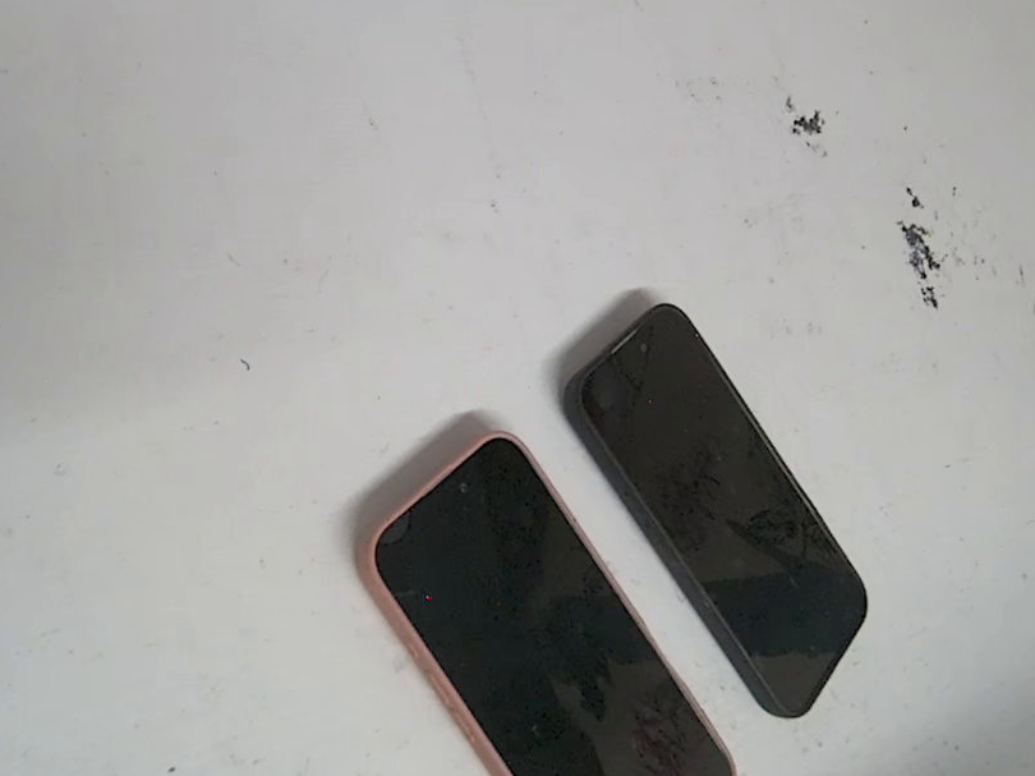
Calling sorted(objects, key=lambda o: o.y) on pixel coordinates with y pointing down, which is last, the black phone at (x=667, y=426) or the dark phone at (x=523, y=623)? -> the dark phone
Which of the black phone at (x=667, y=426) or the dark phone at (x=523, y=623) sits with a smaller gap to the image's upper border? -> the black phone
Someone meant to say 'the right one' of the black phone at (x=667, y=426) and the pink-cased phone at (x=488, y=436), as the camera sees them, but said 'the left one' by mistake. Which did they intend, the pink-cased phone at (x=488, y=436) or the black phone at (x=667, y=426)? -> the black phone
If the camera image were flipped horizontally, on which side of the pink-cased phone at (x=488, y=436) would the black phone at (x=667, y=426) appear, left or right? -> left
